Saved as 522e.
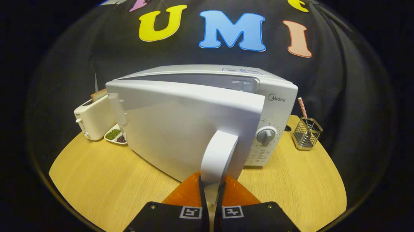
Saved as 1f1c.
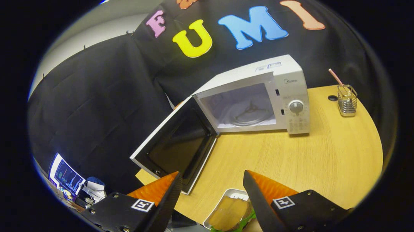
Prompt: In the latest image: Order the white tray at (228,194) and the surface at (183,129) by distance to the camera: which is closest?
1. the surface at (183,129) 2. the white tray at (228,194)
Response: 2

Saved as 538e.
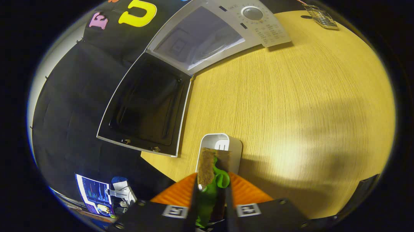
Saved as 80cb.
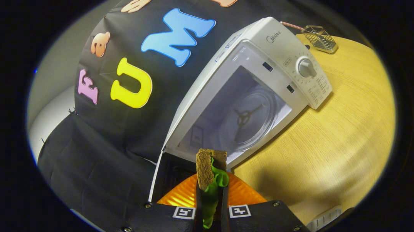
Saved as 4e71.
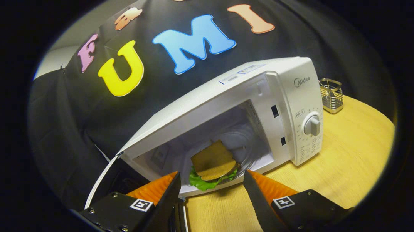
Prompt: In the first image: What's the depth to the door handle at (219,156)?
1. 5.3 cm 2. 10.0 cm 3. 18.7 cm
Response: 2

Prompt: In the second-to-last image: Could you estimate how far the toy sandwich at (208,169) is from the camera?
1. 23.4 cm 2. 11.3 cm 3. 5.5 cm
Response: 2

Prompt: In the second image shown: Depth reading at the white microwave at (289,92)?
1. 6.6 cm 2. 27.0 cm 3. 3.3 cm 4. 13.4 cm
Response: 2

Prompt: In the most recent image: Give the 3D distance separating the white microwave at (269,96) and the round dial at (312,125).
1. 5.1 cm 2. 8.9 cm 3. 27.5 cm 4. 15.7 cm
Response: 2

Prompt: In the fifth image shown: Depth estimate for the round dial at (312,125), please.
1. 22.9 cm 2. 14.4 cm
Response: 2

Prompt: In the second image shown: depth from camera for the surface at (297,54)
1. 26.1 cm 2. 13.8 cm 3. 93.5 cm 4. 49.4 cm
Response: 4

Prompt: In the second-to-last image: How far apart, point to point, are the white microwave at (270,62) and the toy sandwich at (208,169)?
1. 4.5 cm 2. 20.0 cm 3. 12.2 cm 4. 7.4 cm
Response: 2

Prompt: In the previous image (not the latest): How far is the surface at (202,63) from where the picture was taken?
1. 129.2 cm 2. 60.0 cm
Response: 2

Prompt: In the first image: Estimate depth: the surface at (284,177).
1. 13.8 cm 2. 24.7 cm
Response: 2

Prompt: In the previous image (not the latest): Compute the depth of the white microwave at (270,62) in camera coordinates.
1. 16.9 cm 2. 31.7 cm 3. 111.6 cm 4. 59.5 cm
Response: 1

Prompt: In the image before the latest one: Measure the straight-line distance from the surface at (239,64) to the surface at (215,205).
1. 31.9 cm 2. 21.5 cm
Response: 2

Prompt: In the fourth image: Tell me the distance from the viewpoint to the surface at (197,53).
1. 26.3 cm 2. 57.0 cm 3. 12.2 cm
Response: 2

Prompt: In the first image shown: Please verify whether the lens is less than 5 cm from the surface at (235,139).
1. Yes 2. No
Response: 2

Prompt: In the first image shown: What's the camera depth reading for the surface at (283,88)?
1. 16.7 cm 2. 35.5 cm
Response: 1

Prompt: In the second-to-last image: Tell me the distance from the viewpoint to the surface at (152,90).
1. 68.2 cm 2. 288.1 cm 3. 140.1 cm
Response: 1

